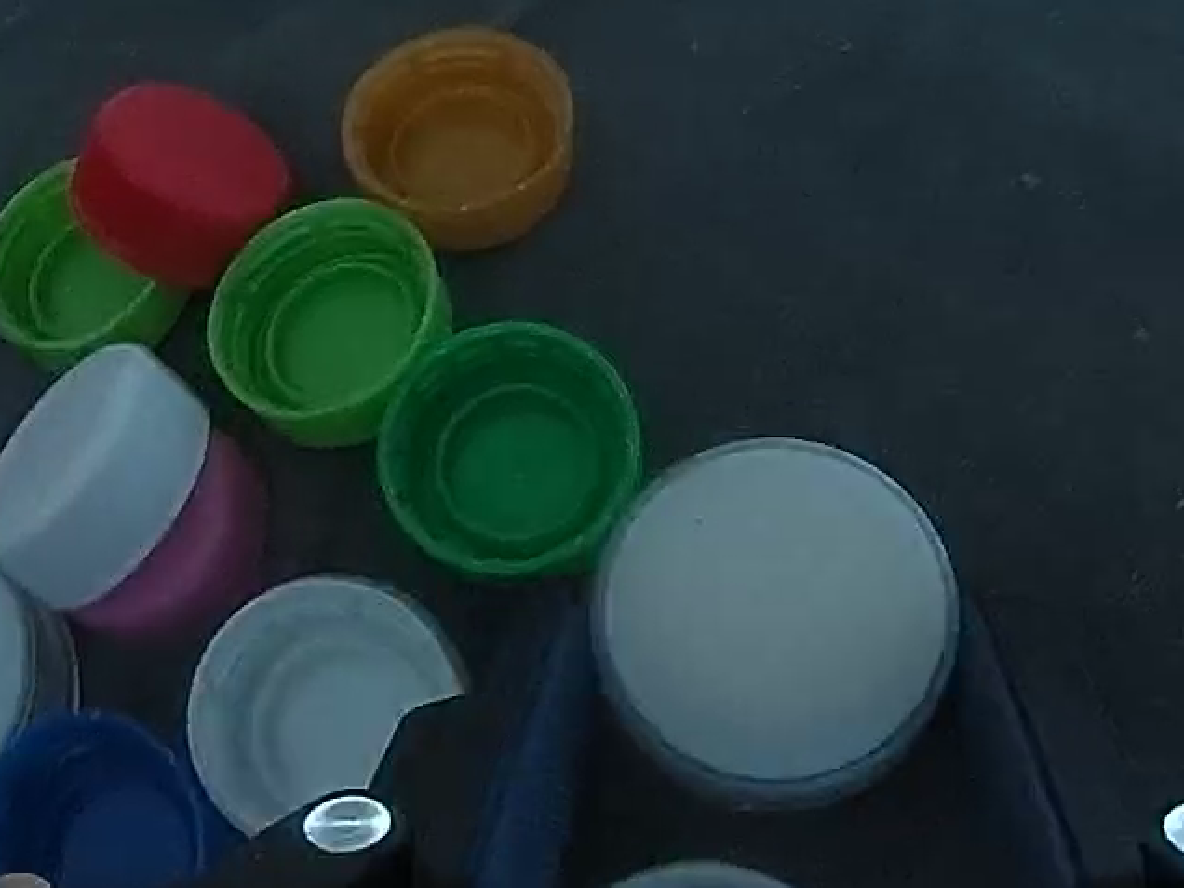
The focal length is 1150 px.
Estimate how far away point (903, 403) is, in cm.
13.4
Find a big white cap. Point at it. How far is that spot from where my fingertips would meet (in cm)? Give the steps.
Where the fingertips would meet: pixel (765, 628), depth ≈ 12.9 cm
Big white cap: pixel (777, 620), depth ≈ 11.0 cm
Ahead = object depth - fingertip depth = 11.0 - 12.9 = -1.9 cm
Right of the fingertips ≈ 0.1 cm
Down from the fingertips ≈ -0.6 cm
Total distance = sqrt(ahead^2 + right^2 + down^2) = sqrt((-1.9)^2 + 0.1^2 + (-0.6)^2) = 2.0 cm
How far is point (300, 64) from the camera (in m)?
0.161
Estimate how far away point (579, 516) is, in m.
0.119
